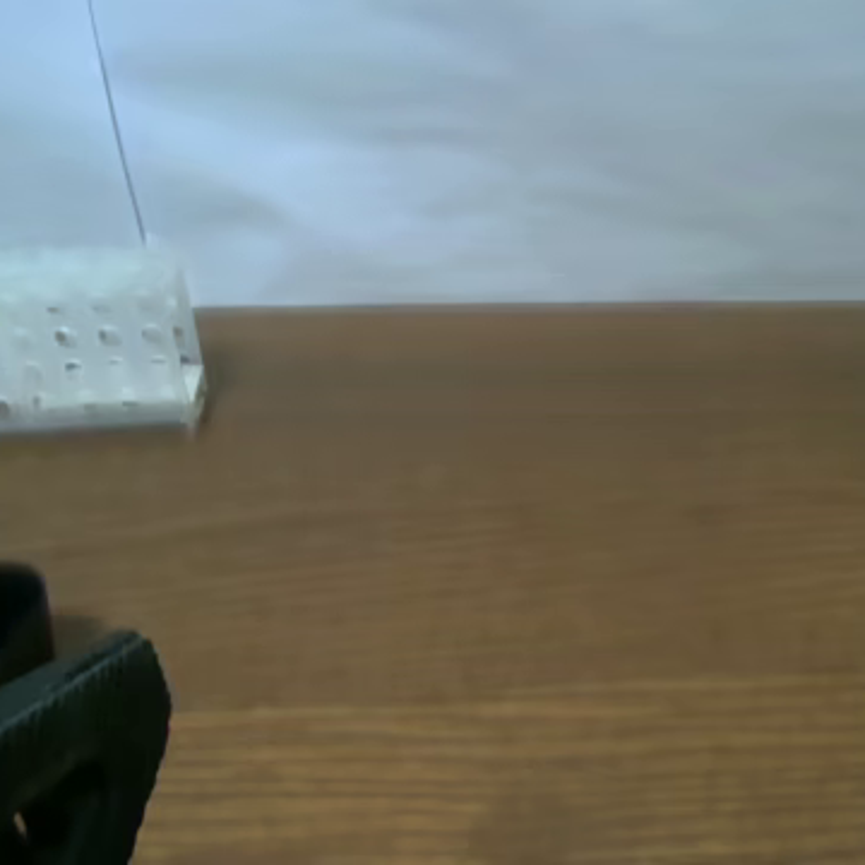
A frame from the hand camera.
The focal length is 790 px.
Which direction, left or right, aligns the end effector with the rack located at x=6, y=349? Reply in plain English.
Hmm, left.
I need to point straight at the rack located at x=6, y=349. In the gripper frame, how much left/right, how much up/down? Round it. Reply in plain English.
It's 29 centimetres to the left and 8 centimetres down in the gripper's frame.
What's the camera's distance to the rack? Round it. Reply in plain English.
I'd say 42 centimetres.
